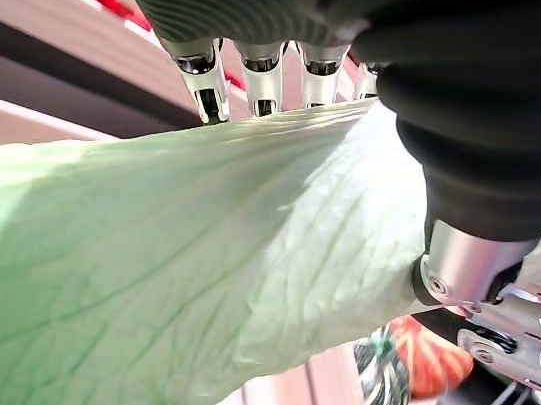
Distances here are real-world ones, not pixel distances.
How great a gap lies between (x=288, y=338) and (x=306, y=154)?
2.83 inches

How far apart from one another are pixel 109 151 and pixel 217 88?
0.158 ft

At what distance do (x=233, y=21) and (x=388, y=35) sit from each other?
0.04 m

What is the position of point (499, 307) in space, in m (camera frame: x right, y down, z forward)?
(0.102, 0.047, 0.132)

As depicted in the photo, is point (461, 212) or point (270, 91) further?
point (270, 91)

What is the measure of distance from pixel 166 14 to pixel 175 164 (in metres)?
0.05

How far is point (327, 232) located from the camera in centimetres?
12.2

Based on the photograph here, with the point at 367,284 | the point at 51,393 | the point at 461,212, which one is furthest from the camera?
the point at 367,284

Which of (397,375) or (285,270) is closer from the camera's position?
(285,270)

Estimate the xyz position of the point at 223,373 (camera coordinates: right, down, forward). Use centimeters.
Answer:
(-1.5, 5.6, 10.5)

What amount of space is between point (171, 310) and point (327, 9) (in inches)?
3.80

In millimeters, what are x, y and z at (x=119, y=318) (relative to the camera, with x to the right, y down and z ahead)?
(-47, 36, 102)

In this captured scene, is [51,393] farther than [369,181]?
No

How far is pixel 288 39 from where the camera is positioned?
0.275 ft

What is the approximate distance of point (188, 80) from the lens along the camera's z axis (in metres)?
0.13

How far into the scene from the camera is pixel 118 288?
4.14 inches

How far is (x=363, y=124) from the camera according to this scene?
5.31 inches

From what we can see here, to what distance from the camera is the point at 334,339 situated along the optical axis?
0.12 meters

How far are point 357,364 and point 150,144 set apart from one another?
1.656 feet

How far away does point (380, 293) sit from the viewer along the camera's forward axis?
0.12 m

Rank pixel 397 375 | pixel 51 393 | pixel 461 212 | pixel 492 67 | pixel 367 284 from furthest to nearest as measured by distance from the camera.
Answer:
pixel 397 375 > pixel 367 284 > pixel 51 393 > pixel 461 212 > pixel 492 67

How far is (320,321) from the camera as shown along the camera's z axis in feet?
0.38

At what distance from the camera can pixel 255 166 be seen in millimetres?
126
